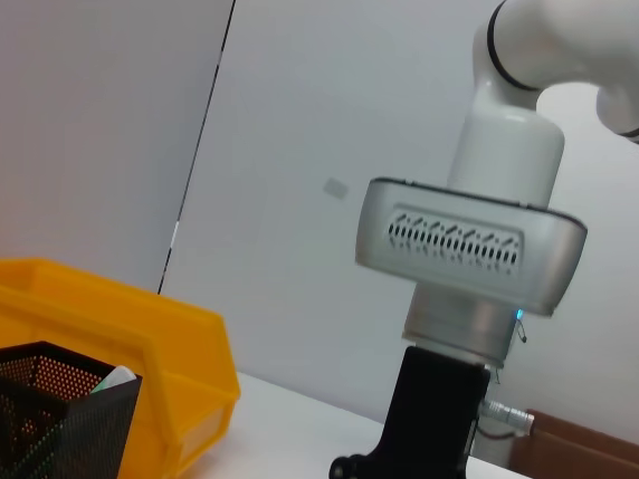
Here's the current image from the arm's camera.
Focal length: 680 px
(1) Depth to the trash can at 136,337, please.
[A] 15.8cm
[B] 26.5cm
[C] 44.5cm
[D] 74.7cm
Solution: C
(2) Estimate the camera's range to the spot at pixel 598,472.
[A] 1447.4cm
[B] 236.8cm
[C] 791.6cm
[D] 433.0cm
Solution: B
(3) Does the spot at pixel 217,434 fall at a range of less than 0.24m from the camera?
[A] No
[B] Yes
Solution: A
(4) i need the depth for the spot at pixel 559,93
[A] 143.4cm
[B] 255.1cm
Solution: B
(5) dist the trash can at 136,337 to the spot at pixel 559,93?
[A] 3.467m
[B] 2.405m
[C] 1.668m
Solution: B
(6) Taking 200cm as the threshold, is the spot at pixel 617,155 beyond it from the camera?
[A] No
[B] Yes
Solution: B
